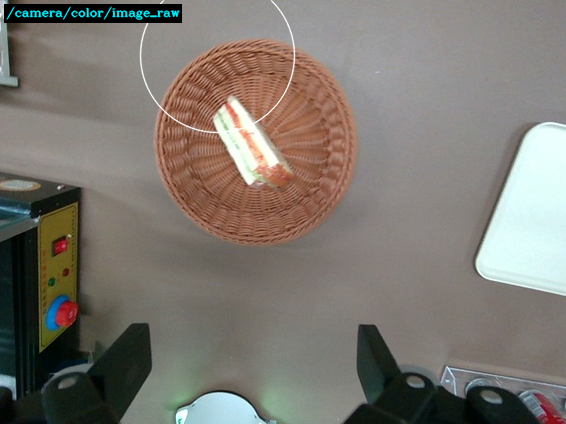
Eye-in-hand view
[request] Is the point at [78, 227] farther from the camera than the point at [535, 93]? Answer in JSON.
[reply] {"estimate": true}
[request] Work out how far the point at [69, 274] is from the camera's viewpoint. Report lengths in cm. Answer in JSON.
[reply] {"estimate_cm": 59.5}
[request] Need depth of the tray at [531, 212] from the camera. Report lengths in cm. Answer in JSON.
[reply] {"estimate_cm": 56.8}
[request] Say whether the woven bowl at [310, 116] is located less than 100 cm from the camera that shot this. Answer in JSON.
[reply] {"estimate": true}
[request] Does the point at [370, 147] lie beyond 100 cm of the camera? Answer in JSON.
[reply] {"estimate": false}
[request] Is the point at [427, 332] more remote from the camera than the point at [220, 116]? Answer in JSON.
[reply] {"estimate": true}
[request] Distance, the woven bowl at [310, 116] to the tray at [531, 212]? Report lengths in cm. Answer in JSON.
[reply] {"estimate_cm": 39.0}
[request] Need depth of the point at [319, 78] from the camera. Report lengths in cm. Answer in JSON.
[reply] {"estimate_cm": 48.0}
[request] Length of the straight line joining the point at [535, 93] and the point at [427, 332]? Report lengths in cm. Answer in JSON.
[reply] {"estimate_cm": 42.6}
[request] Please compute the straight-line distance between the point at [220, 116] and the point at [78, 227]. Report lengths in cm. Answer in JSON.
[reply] {"estimate_cm": 32.7}
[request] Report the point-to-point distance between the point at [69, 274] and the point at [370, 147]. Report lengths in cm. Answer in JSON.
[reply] {"estimate_cm": 54.1}
